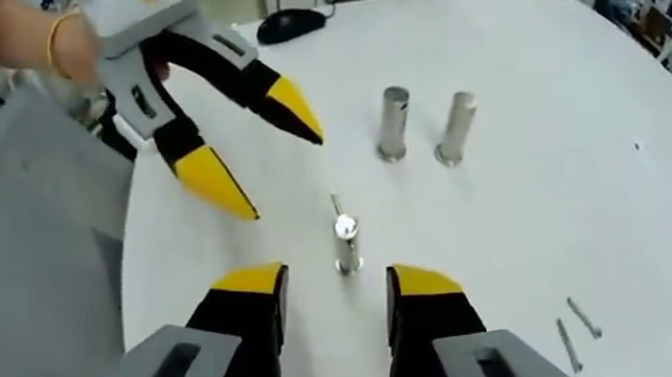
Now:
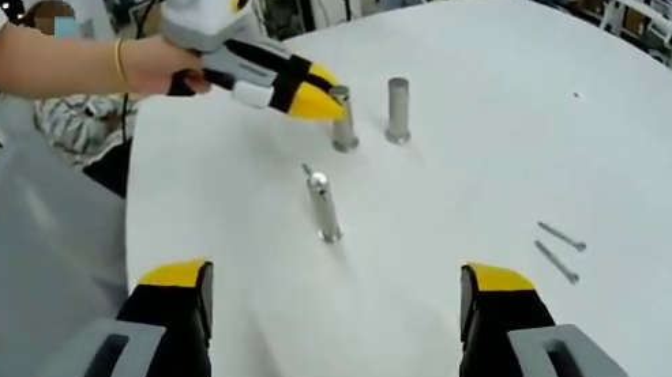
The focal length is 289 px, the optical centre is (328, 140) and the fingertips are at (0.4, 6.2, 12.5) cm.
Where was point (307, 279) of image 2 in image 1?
[313, 312]
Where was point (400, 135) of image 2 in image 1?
[450, 156]
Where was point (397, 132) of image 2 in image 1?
[448, 153]
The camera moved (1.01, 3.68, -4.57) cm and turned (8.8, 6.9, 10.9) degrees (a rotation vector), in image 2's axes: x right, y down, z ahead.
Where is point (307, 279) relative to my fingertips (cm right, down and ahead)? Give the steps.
In image 1: (313, 312)
Lens distortion: too large to triangulate
Depth ≈ 18.9 cm
Right of the camera ≈ -1.5 cm
Down from the camera ≈ 9.9 cm
Offset = (right, down, depth) − fingertips = (-1.5, 9.9, 18.9) − (0.4, 6.2, 12.5) = (-1.9, 3.7, 6.4) cm
Is that point where the fingertips would close? no
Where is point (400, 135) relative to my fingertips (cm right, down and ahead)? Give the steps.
In image 1: (450, 156)
Lens distortion: small
Without the rotation = (450, 156) rotated by (-8.8, -6.9, -10.9) degrees = (417, 180)
Disparity in y = 180 − 135 = 45 px
Pixels from centre = 180 − 140 = 40 px
Depth = (focal length × move down − pixels from centre × move ahead) / disparity = (289 × 3.68 − 40 × (-4.57)) / 45 = (1063.52 − (-182.8)) / 45 = 1246.32 / 45 = 27.7 cm
Right of the camera = (x − centre x) × depth / focal length = (400 − 328) × 27.7 / 289 = 6.9 cm
Down from the camera = (y − centre y) × depth / focal length = (135 − 140) × 27.7 / 289 = -0.5 cm
Offset = (right, down, depth) − fingertips = (6.9, -0.5, 27.7) − (0.4, 6.2, 12.5) = (6.5, -6.7, 15.2) cm
Is that point where the fingertips would close? no
